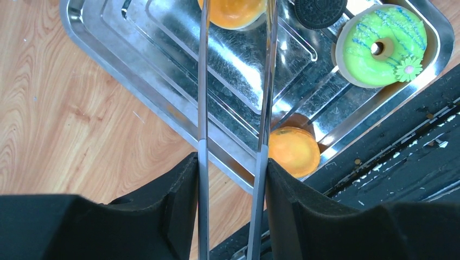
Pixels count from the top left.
Q1. Is the arm lined up on the round orange pastry at pixel x=293, y=151, give or take 5 cm?
A1. no

Q2. Is the green-iced donut at pixel x=380, y=46 still farther away than 20 cm along the line the tool tip is pointing?
A2. no

Q3. lateral delta fingertips to the green-iced donut at pixel x=380, y=46
Answer in cm.
A3. 13.1 to the right

Q4. Tell me the along-axis distance from the gripper's tips to the round orange pastry at pixel x=293, y=151. Answer in cm. Just the number.
A4. 6.4

